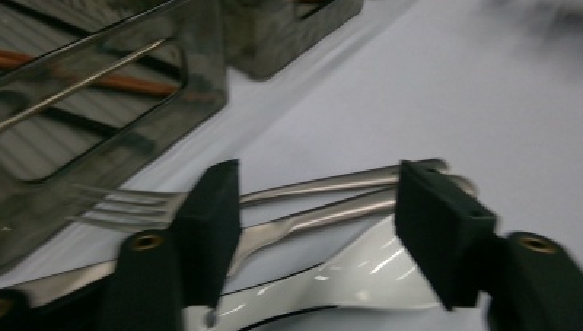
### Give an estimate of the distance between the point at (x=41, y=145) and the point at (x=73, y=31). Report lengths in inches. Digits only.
4.7

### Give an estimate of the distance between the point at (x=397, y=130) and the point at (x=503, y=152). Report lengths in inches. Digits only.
2.7

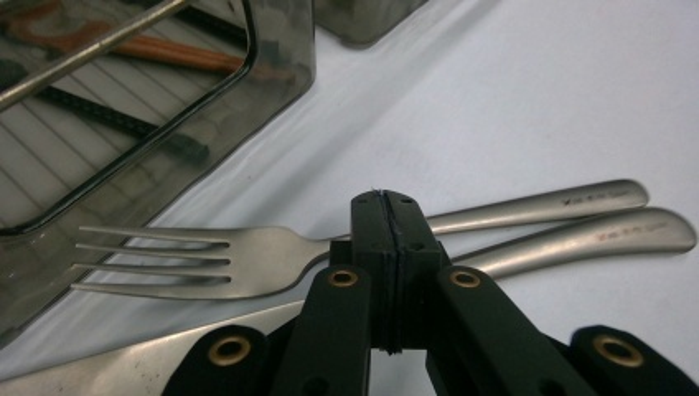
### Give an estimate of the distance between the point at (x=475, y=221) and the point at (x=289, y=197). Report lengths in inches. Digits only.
2.7

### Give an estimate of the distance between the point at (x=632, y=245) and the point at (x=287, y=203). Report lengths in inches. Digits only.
4.9

